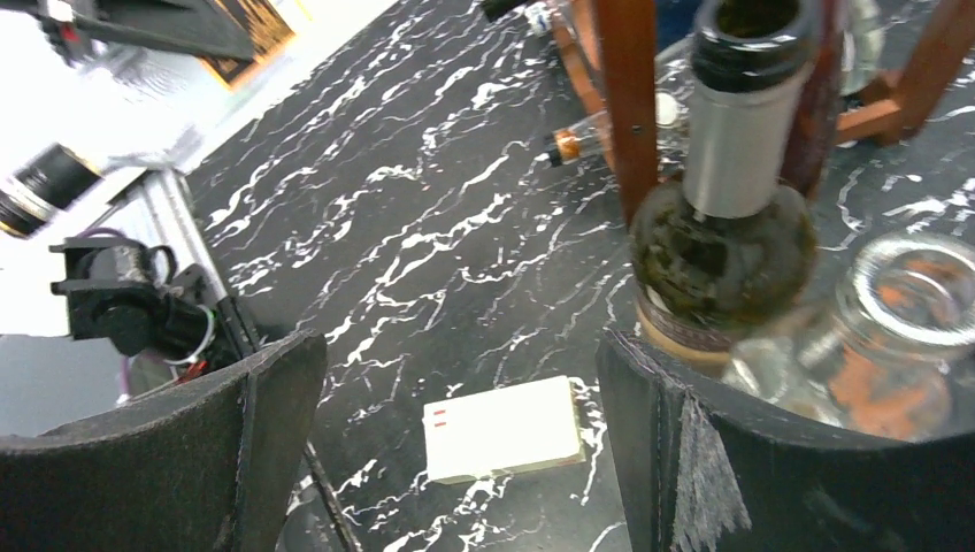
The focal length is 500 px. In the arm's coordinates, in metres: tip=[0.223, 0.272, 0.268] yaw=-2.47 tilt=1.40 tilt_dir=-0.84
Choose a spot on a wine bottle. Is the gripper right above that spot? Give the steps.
Wine bottle: pixel (722, 236)
Going straight down, the gripper lands at: (588, 468)
Error right in the picture ≈ 0.085 m
Error up in the picture ≈ 0.042 m
Picture right, in the arm's axes = (cos(yaw), sin(yaw)) = (cos(-2.47), sin(-2.47)) = (-0.783, -0.622)
Picture up, in the arm's axes = (-sin(yaw), cos(yaw)) = (0.622, -0.783)
Move = error right × picture right + error up × picture up = 0.085 × (-0.783, -0.622) + 0.042 × (0.622, -0.783) = (-0.040, -0.086) m
New position = tip + move = (0.223, 0.272) + (-0.040, -0.086) = (0.183, 0.186) m
Length of the move = √((-0.040)² + (-0.086)²) = 0.095 m
Lined up (within 0.02 m)? 0.095 ≥ 0.02, so no
